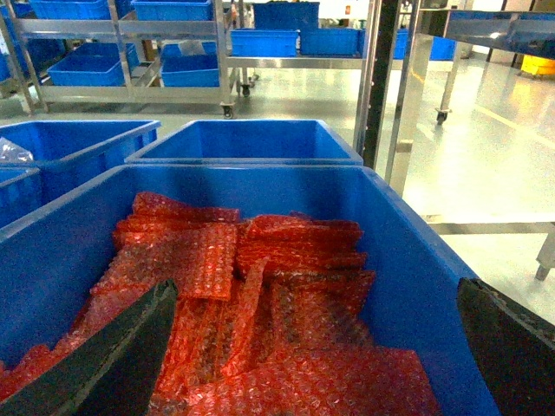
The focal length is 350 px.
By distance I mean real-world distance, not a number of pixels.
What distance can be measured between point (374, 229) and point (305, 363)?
0.194 m

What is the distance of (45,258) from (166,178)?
0.202 metres

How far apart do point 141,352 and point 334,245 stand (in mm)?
344

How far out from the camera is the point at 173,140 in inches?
27.53

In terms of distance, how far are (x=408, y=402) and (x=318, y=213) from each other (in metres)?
0.311

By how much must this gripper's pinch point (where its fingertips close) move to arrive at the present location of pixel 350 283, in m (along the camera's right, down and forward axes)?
(0.066, 0.053, 0.288)

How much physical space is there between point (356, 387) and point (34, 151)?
3.263 ft

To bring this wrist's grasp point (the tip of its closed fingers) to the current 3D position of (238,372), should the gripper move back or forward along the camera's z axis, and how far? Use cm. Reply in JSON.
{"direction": "forward", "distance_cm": 14.0}

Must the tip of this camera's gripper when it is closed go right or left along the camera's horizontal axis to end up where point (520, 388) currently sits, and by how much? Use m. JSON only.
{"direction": "right", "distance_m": 0.044}

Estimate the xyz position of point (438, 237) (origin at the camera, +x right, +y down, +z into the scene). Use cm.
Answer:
(12.1, 1.7, 27.1)

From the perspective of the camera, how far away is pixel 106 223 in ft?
1.323

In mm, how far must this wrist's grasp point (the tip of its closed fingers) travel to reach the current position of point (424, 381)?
188

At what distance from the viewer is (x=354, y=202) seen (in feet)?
1.556

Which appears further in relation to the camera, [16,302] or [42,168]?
[42,168]

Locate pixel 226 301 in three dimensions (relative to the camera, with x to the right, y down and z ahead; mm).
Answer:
(-56, 84, 341)

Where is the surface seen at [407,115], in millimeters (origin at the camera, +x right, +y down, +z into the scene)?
(256, -208, 719)

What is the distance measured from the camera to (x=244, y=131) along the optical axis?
91.6cm

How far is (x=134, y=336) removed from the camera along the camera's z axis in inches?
2.99

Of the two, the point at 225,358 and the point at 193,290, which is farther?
the point at 193,290

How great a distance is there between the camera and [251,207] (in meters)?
0.497

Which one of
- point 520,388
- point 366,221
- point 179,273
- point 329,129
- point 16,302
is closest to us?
point 520,388

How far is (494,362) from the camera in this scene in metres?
0.086

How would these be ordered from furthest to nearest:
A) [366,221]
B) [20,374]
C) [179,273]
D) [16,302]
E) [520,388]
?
[366,221]
[179,273]
[16,302]
[20,374]
[520,388]

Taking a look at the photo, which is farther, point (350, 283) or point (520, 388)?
point (350, 283)

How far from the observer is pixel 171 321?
3.80 inches

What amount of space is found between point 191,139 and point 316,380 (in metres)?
0.703

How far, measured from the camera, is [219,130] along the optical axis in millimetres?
911
